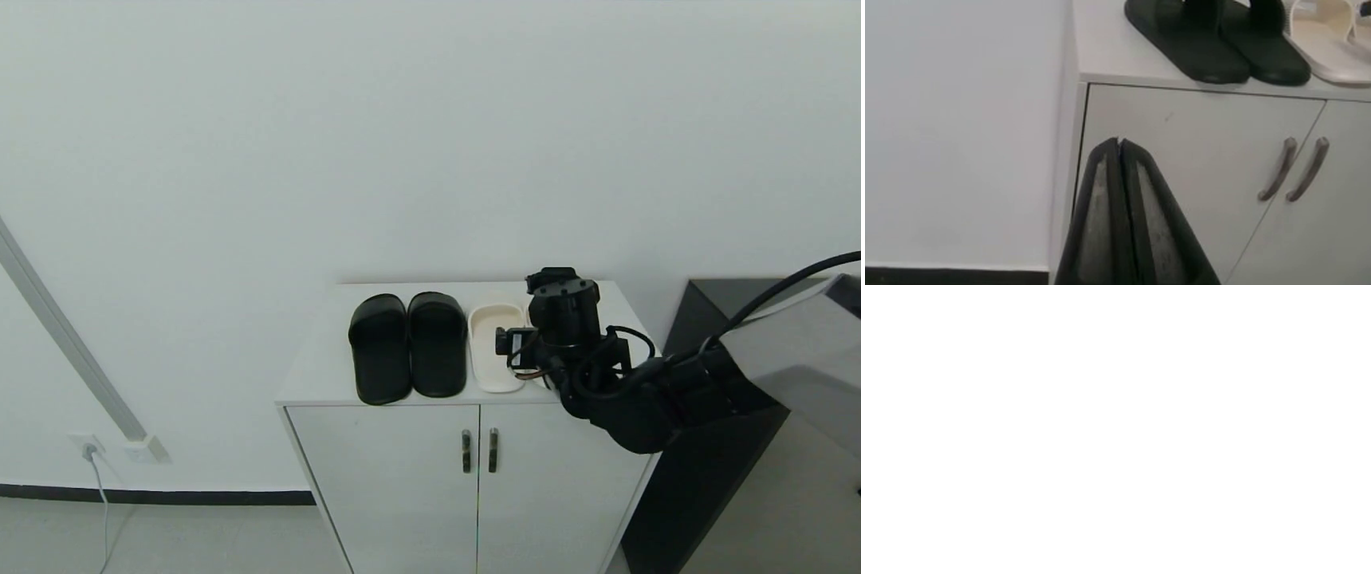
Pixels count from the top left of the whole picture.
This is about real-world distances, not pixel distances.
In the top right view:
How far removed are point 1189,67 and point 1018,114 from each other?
41.0 cm

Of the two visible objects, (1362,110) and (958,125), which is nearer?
(1362,110)

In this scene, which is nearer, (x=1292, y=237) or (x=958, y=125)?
(x=1292, y=237)

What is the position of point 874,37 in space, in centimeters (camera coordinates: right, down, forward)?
(-38.2, -16.6, 63.6)

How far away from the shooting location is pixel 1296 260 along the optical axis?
2.115ft

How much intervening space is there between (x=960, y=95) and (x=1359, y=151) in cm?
60.0

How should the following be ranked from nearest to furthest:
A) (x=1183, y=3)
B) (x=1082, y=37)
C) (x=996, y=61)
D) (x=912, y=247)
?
(x=1082, y=37)
(x=1183, y=3)
(x=996, y=61)
(x=912, y=247)

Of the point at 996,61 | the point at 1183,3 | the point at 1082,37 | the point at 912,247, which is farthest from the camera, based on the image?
the point at 912,247

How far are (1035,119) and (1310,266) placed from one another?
51.3 cm

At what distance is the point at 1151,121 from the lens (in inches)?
17.60

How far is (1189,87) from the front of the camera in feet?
1.411

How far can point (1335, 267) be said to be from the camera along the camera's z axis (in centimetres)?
66.3

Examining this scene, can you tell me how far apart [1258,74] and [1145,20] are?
0.458 ft

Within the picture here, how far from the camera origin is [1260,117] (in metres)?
0.469

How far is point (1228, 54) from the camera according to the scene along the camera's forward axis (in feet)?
1.507

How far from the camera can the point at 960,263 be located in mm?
966

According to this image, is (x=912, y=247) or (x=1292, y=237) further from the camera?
(x=912, y=247)

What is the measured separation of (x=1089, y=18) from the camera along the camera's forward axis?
51.8 centimetres

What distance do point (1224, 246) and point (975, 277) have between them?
0.657 m

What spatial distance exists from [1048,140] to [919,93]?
24.0cm

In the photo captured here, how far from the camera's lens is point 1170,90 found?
42.7 centimetres

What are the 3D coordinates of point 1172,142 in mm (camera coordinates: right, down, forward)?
(58, 0, 470)

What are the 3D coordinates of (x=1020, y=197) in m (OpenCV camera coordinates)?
(-0.208, 0.114, 0.865)
